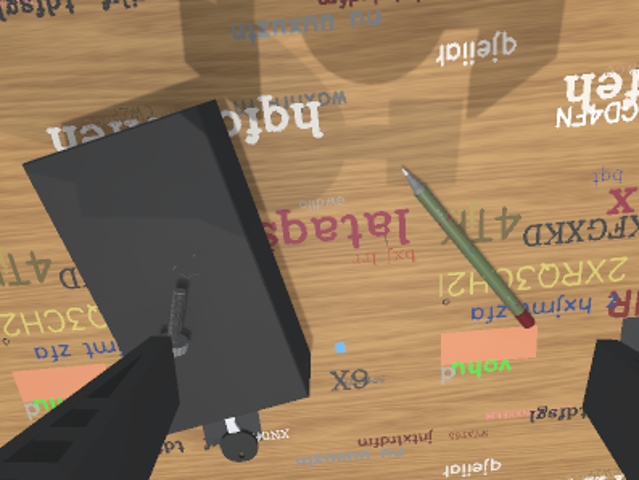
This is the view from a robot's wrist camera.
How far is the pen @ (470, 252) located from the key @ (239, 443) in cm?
That's roughly 18.5 centimetres.

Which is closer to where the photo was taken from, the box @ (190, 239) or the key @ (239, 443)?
Going with the box.

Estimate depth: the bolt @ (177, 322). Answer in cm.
Looks like 22.9 centimetres.

